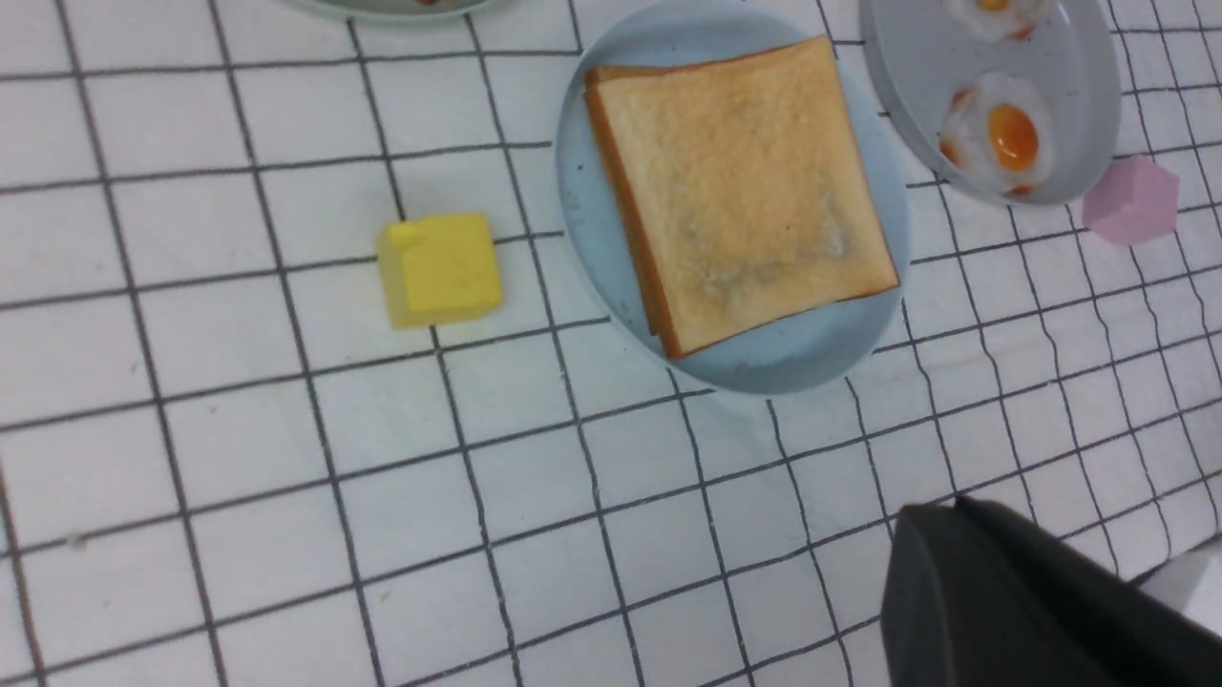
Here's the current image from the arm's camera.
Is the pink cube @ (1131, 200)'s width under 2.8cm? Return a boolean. False
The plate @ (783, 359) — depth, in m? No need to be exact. 0.40m
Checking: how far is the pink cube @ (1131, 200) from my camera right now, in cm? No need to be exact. 48cm
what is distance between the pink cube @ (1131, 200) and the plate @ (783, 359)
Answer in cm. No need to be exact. 24cm
